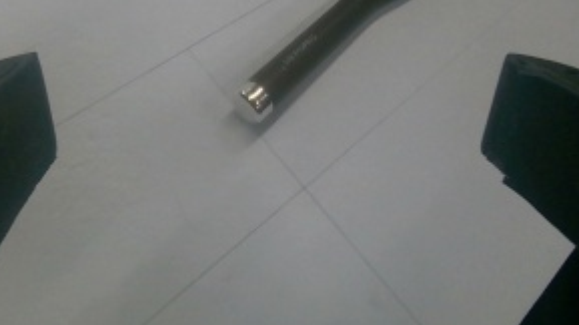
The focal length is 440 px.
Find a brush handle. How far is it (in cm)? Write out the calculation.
Location: (291, 67)
Edges: (294, 40), (318, 67)
Size in pixels = √((318 - 294)² + (67 - 40)²) = 36 px
True size ≈ 1.9 cm
Distance from the camera = focal length · true size / size in pixels = 440 · 1.9 / 36 = 23.2 cm
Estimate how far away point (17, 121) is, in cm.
7.7
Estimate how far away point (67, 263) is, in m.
0.177
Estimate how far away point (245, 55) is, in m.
0.233
